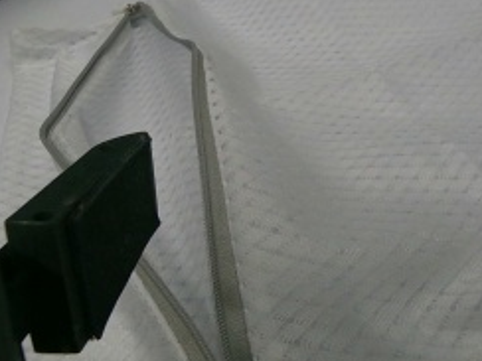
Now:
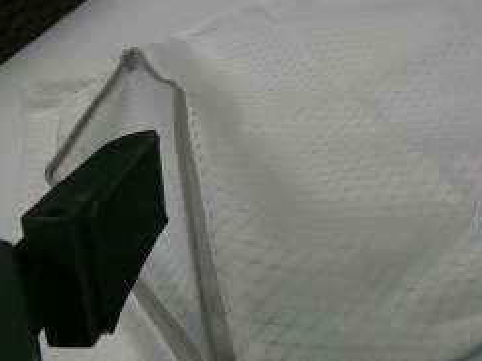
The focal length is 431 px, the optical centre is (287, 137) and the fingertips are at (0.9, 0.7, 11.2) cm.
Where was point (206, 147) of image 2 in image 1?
[227, 120]
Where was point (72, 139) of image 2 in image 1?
[70, 96]
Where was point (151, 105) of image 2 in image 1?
[157, 66]
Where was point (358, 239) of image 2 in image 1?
[388, 234]
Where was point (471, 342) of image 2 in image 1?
out of view
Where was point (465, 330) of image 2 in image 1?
out of view
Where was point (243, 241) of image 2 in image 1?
[267, 228]
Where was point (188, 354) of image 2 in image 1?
[198, 348]
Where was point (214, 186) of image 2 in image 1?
[235, 163]
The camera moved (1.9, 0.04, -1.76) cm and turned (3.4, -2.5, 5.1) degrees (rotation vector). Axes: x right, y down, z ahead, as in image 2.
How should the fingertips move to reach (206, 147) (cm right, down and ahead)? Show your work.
In image 1: (227, 120)
Lens distortion: small
With the camera's turn undone = (227, 120) rotated by (-3.4, 2.5, -5.1) degrees = (246, 150)
Disparity in x = 246 - 206 = 40 px
Pixels from centre = 246 - 287 = -41 px
Depth = (focal length · move right - pixels from centre · move ahead) / disparity = (431 · 1.9 - (-41) · (-1.76)) / 40 = (818.9 - 72.16) / 40 = 746.74 / 40 = 18.7 cm
Right of the camera = (x - centre x) · depth / focal length = (206 - 287) · 18.7 / 431 = -3.5 cm
Down from the camera = (y - centre y) · depth / focal length = (147 - 137) · 18.7 / 431 = 0.4 cm
From the fingertips = (right, down, depth) - fingertips = (-3.5, 0.4, 18.7) - (0.9, 0.7, 11.2) = (-4.4, -0.3, 7.5) cm
Is that point where the fingertips would close? no
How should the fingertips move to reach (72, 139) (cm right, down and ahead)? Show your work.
In image 1: (70, 96)
Lens distortion: small
With the camera's turn undone = (70, 96) rotated by (-3.4, 2.5, -5.1) degrees = (92, 140)
Disparity in x = 92 - 72 = 20 px
Pixels from centre = 92 - 287 = -195 px
Depth = (focal length · move right - pixels from centre · move ahead) / disparity = (431 · 1.9 - (-195) · (-1.76)) / 20 = (818.9 - 343.2) / 20 = 475.7 / 20 = 23.8 cm
Right of the camera = (x - centre x) · depth / focal length = (72 - 287) · 23.8 / 431 = -11.9 cm
Down from the camera = (y - centre y) · depth / focal length = (139 - 137) · 23.8 / 431 = 0.1 cm
From the fingertips = (right, down, depth) - fingertips = (-11.9, 0.1, 23.8) - (0.9, 0.7, 11.2) = (-12.8, -0.6, 12.6) cm
Is that point where the fingertips would close? no
